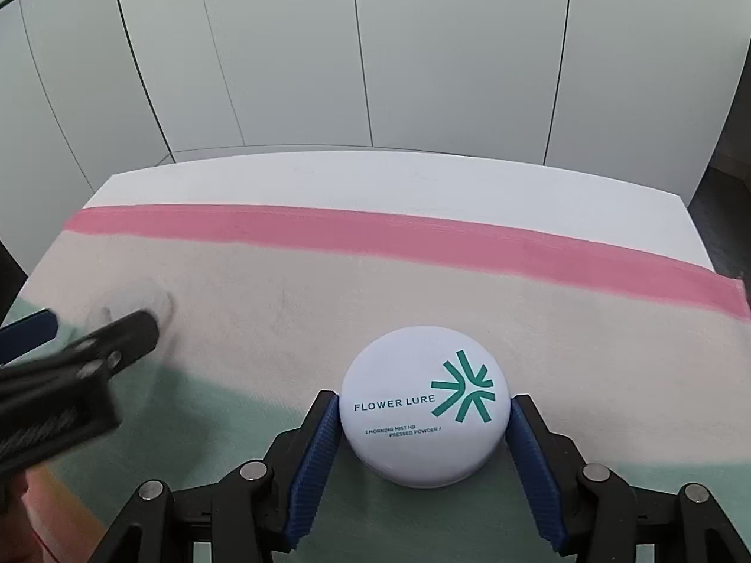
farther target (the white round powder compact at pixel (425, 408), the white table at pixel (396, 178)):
white table
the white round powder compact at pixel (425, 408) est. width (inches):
2
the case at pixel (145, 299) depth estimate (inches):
6
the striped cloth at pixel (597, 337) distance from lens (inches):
5
